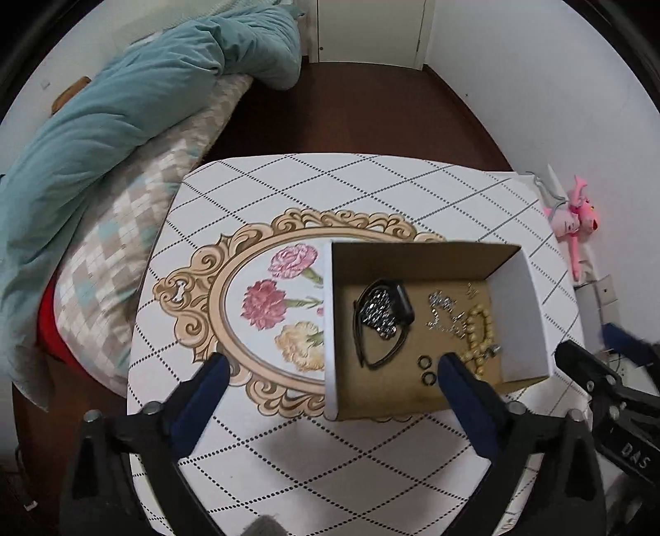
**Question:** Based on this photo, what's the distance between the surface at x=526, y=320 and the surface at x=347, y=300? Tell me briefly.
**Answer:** Around 16.7 cm, point to point.

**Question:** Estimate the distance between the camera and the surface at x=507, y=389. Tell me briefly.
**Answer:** Looks like 14.6 cm.

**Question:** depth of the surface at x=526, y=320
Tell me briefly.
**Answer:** 17.2 cm.

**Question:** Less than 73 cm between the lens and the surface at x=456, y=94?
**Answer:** No.

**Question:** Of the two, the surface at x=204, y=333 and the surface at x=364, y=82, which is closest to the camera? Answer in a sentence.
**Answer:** It looks like the surface at x=204, y=333 is nearer.

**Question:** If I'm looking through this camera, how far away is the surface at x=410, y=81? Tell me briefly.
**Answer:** Roughly 135.1 cm.

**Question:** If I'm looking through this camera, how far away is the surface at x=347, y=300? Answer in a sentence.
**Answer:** It's roughly 23.0 cm from the lens.

